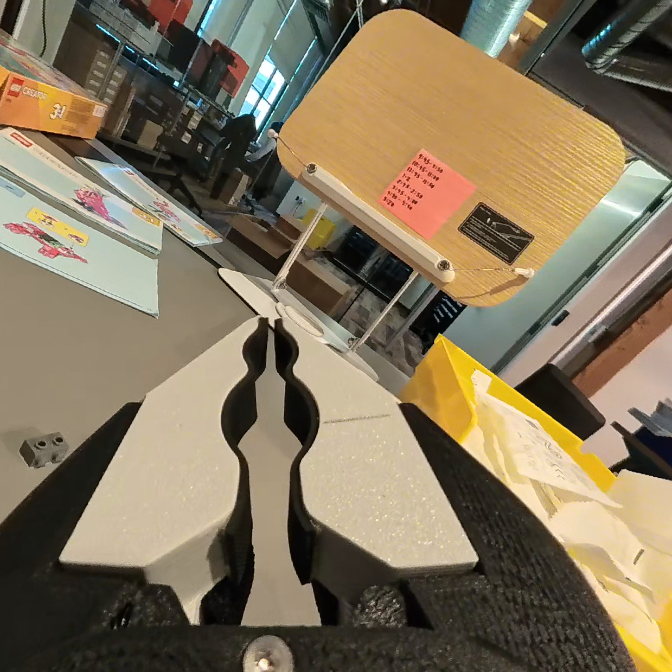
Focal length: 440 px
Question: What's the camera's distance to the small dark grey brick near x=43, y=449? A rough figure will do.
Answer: 17 centimeters

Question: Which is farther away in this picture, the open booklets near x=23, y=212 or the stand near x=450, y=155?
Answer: the stand

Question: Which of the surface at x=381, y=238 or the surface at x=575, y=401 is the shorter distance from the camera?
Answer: the surface at x=381, y=238

